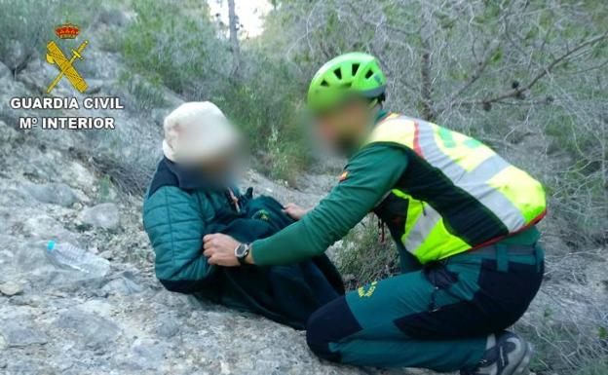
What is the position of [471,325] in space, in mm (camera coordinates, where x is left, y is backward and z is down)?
(-631, -2250, 523)

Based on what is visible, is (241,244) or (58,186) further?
(58,186)

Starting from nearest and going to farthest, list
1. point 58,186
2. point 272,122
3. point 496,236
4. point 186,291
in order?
1. point 496,236
2. point 186,291
3. point 58,186
4. point 272,122

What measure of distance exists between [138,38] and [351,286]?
4537 millimetres

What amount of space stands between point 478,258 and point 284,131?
4458mm

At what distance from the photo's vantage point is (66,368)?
208cm

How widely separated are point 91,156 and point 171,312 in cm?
214

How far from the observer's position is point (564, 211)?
417 cm

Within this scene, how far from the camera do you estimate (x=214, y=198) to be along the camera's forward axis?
2.66 metres

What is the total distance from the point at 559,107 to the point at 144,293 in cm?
293

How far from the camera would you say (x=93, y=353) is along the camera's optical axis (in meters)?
2.22

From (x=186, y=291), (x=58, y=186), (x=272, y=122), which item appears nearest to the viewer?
(x=186, y=291)

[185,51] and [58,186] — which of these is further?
[185,51]

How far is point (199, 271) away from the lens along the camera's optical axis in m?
2.46

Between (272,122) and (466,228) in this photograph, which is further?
(272,122)

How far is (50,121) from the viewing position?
4.47 metres

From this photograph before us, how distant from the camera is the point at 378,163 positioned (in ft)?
6.80

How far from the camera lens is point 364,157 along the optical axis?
209 cm

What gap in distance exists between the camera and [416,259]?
8.07 ft

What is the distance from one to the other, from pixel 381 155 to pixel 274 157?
3.95 meters

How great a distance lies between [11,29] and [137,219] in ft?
7.21

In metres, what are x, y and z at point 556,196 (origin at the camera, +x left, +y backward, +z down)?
(-1.73, -4.07, 0.06)

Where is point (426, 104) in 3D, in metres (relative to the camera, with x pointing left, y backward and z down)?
(-0.81, -3.95, -0.55)
